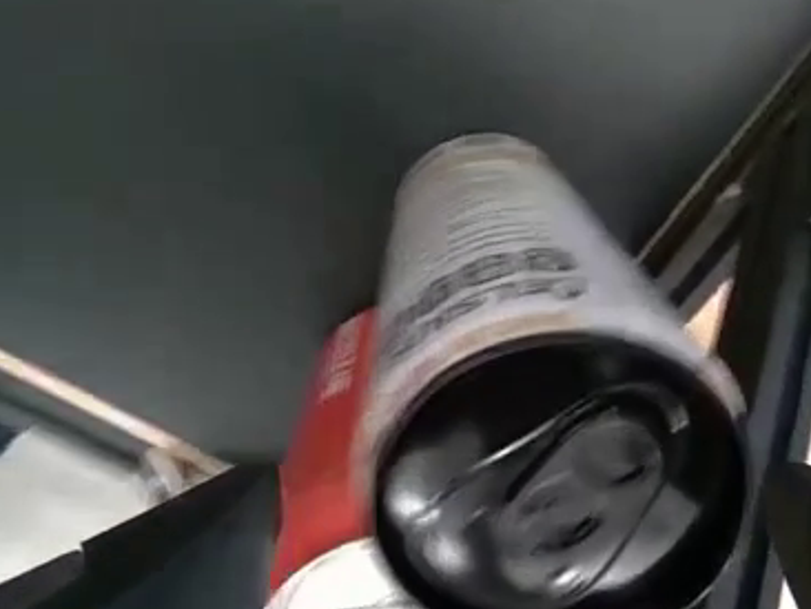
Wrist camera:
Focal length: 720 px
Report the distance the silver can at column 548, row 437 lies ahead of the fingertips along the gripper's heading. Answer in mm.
5 mm
